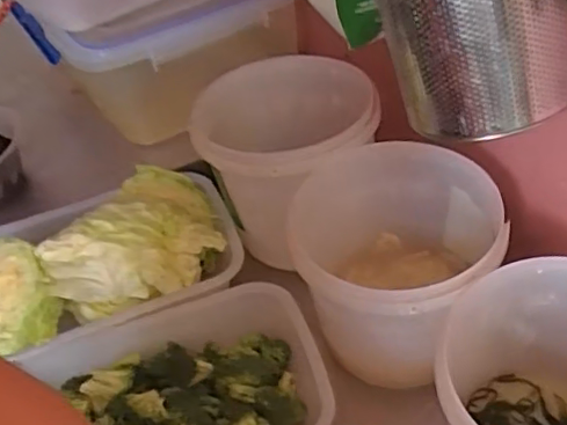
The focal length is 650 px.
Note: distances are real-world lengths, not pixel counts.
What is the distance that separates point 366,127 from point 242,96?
244 millimetres

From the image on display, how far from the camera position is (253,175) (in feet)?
2.38

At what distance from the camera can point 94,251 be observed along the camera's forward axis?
28.95 inches

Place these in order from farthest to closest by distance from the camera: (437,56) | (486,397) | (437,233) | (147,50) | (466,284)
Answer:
(147,50) > (437,233) > (486,397) > (466,284) > (437,56)

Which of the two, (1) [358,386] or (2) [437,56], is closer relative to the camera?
(2) [437,56]

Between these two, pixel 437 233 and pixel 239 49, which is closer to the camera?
pixel 437 233

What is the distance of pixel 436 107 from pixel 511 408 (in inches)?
14.05

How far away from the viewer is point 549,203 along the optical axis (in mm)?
627

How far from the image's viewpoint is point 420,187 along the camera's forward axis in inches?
29.05

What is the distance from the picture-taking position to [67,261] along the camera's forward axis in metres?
0.74

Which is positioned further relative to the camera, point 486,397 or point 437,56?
point 486,397

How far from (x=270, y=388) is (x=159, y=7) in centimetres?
51.3

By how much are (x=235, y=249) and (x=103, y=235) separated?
143mm

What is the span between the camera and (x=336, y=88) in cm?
85.9

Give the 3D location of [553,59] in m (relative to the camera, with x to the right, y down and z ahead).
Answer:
(0.192, -0.109, 0.445)

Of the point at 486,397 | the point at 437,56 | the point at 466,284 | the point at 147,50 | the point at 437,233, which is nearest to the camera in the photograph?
the point at 437,56

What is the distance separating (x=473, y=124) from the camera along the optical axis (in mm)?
465

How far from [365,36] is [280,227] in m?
0.26

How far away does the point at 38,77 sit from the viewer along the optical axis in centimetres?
116.5

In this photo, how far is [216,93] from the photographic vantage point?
910 mm

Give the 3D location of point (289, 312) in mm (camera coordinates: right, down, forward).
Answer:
(9, 112, 734)

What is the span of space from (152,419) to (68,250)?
20.5 centimetres

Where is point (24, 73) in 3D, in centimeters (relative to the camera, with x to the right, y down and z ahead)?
(-40.5, -22.1, 116.4)
